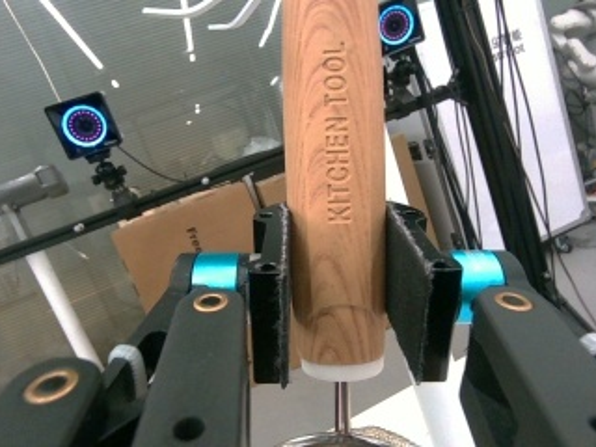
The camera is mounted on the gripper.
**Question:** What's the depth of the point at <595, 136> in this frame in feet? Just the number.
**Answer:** 8.2

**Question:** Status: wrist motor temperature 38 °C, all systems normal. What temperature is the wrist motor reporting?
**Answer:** The wrist motor is reporting 38 °C.

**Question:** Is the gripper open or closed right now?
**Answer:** Closed around a handle

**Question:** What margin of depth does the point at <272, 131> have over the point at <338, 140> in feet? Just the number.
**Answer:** 8.2

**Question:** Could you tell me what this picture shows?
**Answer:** A black two-fingered gripper holds a kitchen utensil by its wood-look handle, with ring-lit cameras, a cardboard box and a whiteboard in the background.

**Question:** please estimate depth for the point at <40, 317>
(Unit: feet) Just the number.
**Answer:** 8.4

